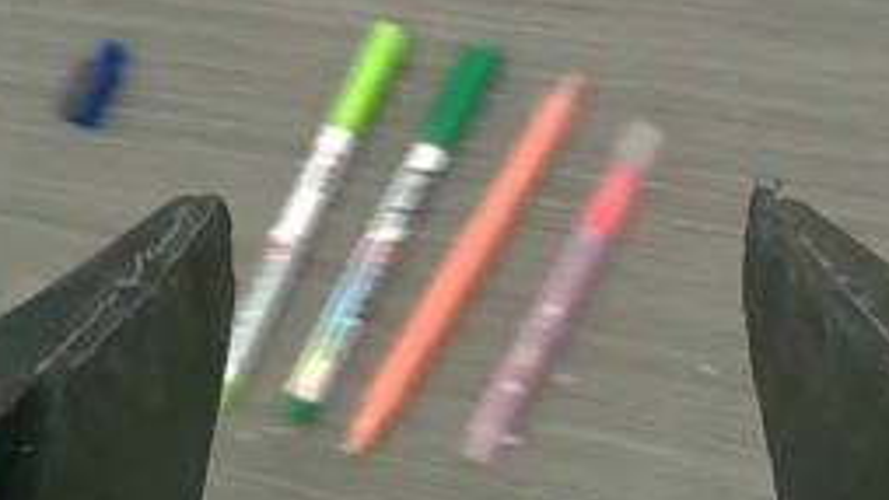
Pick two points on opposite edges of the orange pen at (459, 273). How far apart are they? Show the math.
Physical size ≈ 14.1 cm
Opposite edges: (351, 453), (577, 79)
Size in the image = √((577 - 351)² + (453 - 79)²) = 437 px
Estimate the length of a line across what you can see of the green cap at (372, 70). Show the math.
Physical size ≈ 4.1 cm
Opposite edges: (343, 126), (398, 25)
Size in the image = √((398 - 343)² + (126 - 25)²) = 115 px
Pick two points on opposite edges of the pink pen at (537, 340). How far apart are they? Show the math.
Physical size ≈ 11.9 cm
Opposite edges: (475, 460), (651, 126)
Size in the image = √((651 - 475)² + (460 - 126)²) = 378 px
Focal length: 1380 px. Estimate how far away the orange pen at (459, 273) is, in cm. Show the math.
Distance from the camera = focal length × physical size / size in the image = 1380 × 14.1 / 437 = 44.5 cm
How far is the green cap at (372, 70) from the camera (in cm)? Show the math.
Distance from the camera = focal length × physical size / size in the image = 1380 × 4.1 / 115 = 49.2 cm
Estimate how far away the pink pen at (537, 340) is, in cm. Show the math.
Distance from the camera = focal length × physical size / size in the image = 1380 × 11.9 / 378 = 43.4 cm
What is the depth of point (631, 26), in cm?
47.7
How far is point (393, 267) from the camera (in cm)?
45.4
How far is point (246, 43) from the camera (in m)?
0.513
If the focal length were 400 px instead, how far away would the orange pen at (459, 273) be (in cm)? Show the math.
Distance from the camera = focal length × physical size / size in the image = 400 × 14.1 / 437 = 12.9 cm
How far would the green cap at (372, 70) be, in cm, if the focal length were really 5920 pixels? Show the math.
Distance from the camera = focal length × physical size / size in the image = 5920 × 4.1 / 115 = 211.1 cm
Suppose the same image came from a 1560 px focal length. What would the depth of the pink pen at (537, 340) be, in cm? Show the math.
Distance from the camera = focal length × physical size / size in the image = 1560 × 11.9 / 378 = 49.1 cm
